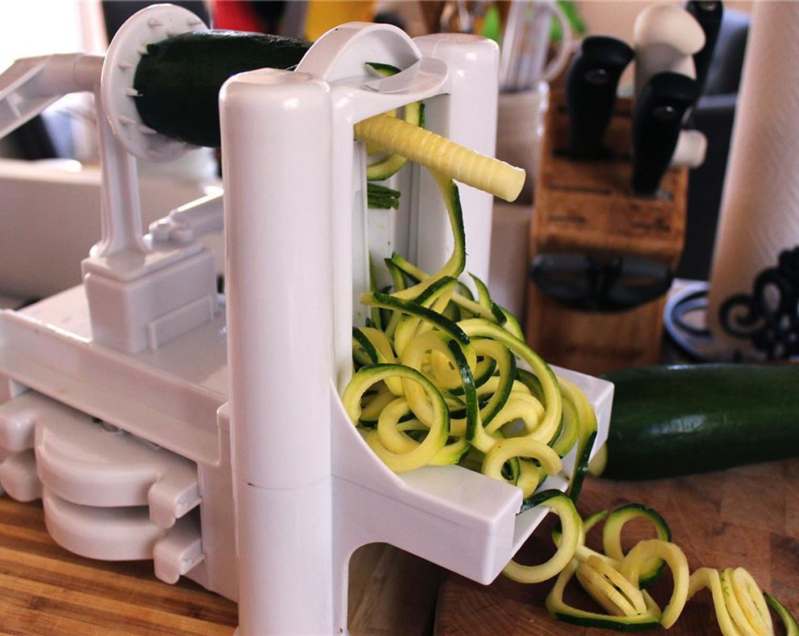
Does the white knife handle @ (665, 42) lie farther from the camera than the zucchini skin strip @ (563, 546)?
yes

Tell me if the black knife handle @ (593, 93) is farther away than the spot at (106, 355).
yes

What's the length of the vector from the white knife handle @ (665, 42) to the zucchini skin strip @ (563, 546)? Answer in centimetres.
roughly 41 cm

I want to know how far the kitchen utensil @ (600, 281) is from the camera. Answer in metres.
roughly 1.09 m

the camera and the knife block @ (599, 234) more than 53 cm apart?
yes

